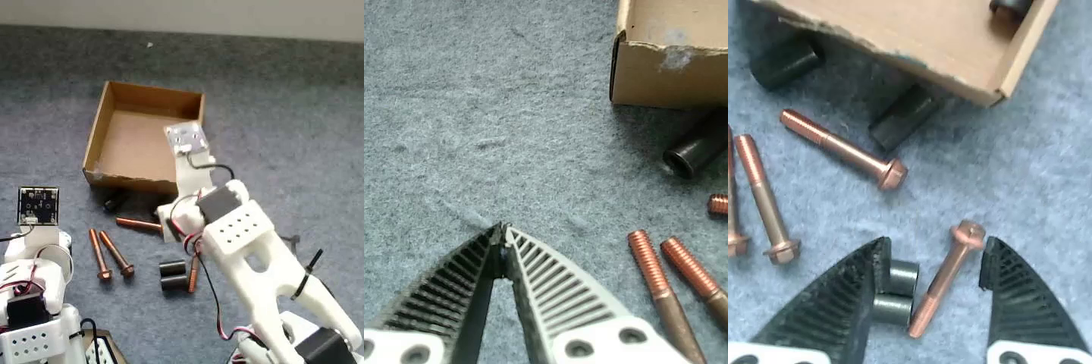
Question: how far apart the lone sleeve at (704, 141) and the spot at (510, 138)
A. 3.8 inches
B. 2.0 inches
Answer: A

Question: how far apart the spot at (456, 137) and the spot at (592, 265)
A. 7.7 inches
B. 2.2 inches
C. 4.1 inches
Answer: C

Question: how far apart the spot at (415, 230) and the spot at (394, 143)
A. 1.0 inches
B. 0.5 inches
C. 0.2 inches
D. 2.2 inches
Answer: D

Question: how far apart the spot at (397, 161) and the spot at (453, 308)
A. 3.4 inches
B. 5.3 inches
Answer: B

Question: Who's closer to the camera, the lone sleeve at (704, 141) or the spot at (510, 138)?
A. the lone sleeve at (704, 141)
B. the spot at (510, 138)
Answer: A

